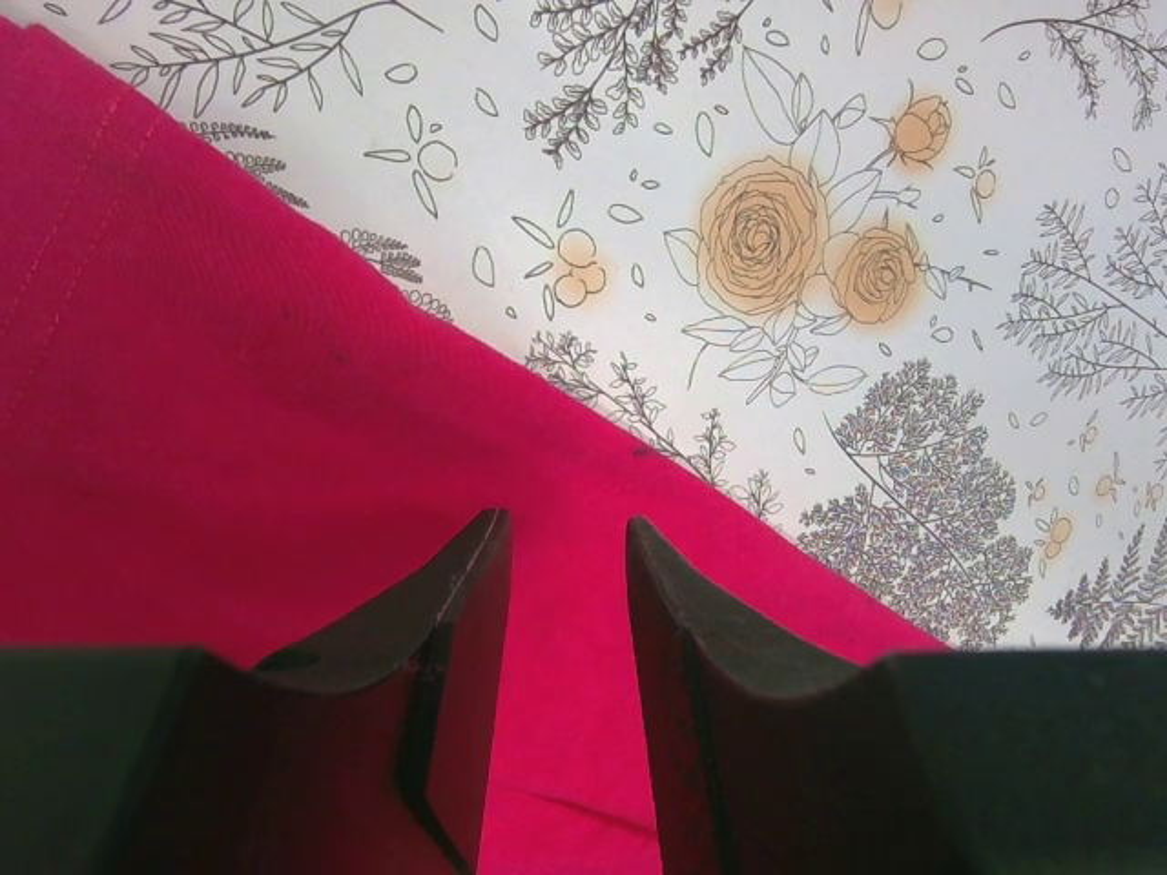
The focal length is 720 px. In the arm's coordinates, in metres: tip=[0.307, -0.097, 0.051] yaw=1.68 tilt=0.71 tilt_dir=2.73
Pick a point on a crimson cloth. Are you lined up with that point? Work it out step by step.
Crimson cloth: at (245, 438)
Going straight down, the gripper lands at: (519, 490)
Gap right in the picture ≈ -0.059 m
Gap up in the picture ≈ 0.019 m
Picture right, in the arm's axes = (cos(yaw), sin(yaw)) = (cos(1.68), sin(1.68)) = (-0.109, 0.994)
Picture up, in the arm's axes = (-sin(yaw), cos(yaw)) = (-0.994, -0.109)
Move = gap right · picture right + gap up · picture up = -0.059 · (-0.109, 0.994) + 0.019 · (-0.994, -0.109) = (-0.012, -0.061) m
New position = tip + move = (0.307, -0.097) + (-0.012, -0.061) = (0.295, -0.158) m
Distance to move = √((-0.012)² + (-0.061)²) = 0.062 m
Lined up (within 0.02 m)? 0.062 ≥ 0.02, so no
